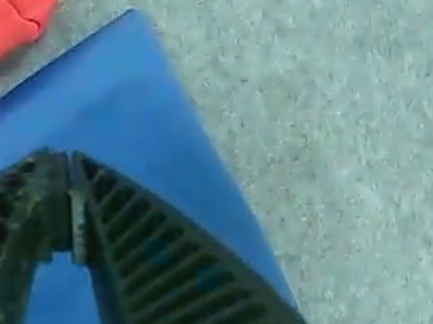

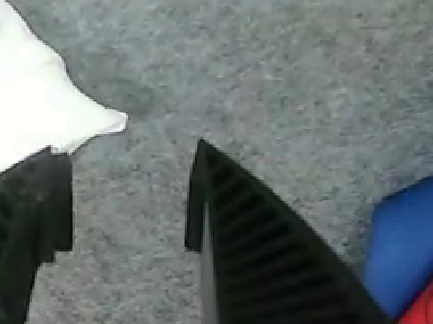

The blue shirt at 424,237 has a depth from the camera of 19.1 cm.
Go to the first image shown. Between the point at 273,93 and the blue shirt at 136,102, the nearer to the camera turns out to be the blue shirt at 136,102.
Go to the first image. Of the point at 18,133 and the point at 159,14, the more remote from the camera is the point at 159,14.
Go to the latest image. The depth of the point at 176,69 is 18.1 cm.
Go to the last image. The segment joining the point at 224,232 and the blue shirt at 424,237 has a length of 9.3 cm.
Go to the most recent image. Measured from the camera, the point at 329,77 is 18.5 cm away.
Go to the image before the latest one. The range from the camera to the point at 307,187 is 37.8 cm.
